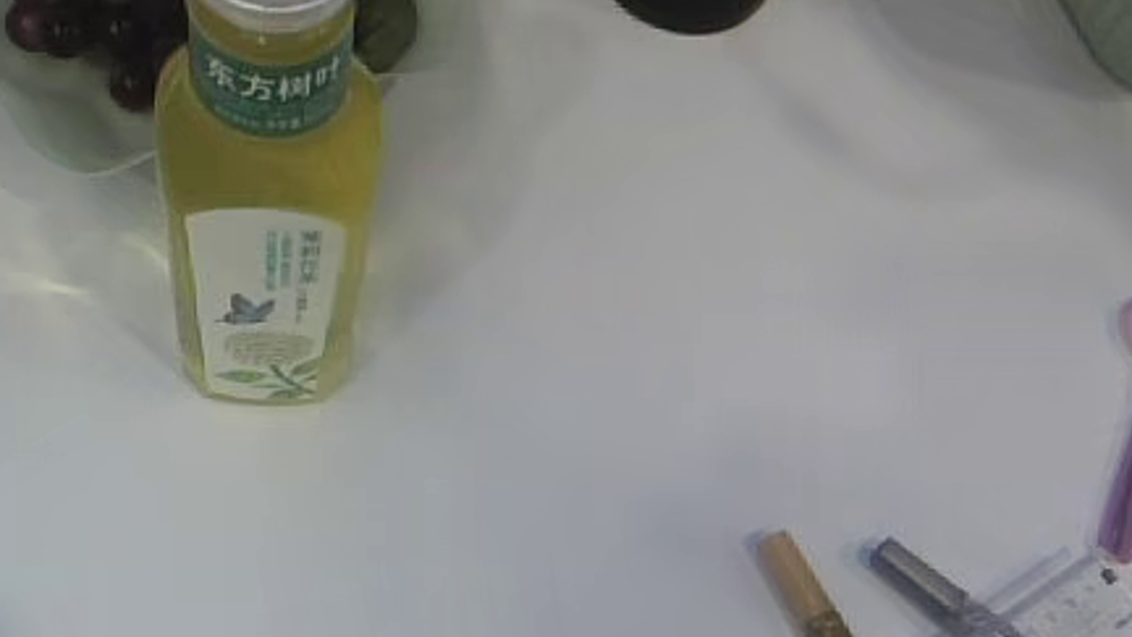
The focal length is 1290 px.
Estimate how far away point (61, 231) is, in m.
0.475
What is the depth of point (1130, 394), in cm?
50.7
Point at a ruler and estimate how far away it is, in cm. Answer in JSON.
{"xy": [1067, 604], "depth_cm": 46.4}
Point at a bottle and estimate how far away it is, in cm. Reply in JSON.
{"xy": [271, 111], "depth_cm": 31.7}
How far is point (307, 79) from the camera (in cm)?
31.0
